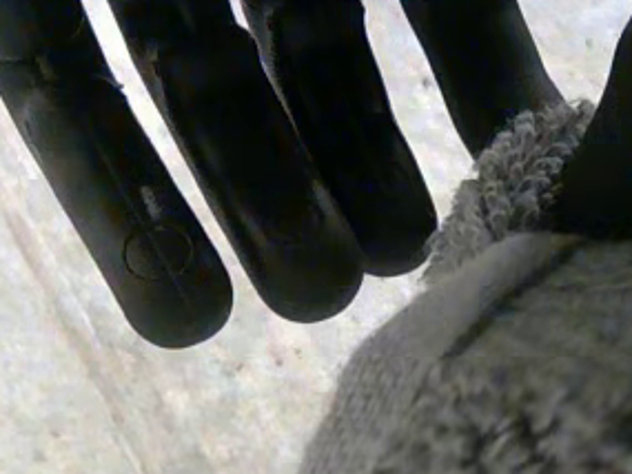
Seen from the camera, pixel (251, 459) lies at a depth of 75.6 cm.
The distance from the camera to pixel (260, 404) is 78.5 cm.
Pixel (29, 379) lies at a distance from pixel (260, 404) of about 19.6 cm.
